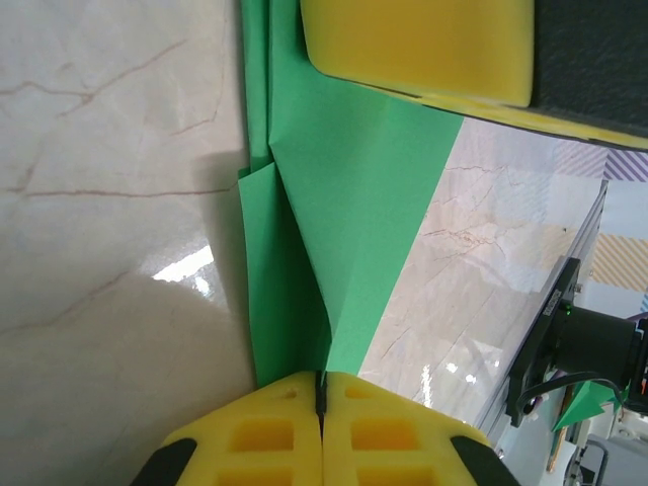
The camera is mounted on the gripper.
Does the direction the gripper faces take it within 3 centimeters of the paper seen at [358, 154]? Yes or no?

no

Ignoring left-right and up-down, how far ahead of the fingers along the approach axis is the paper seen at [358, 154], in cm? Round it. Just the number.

2

